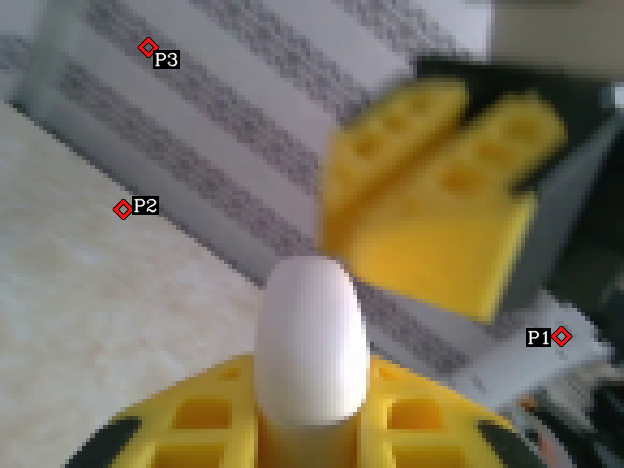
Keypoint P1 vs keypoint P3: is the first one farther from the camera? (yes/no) no
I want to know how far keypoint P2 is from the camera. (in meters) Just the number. 0.615
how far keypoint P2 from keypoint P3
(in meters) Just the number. 0.278
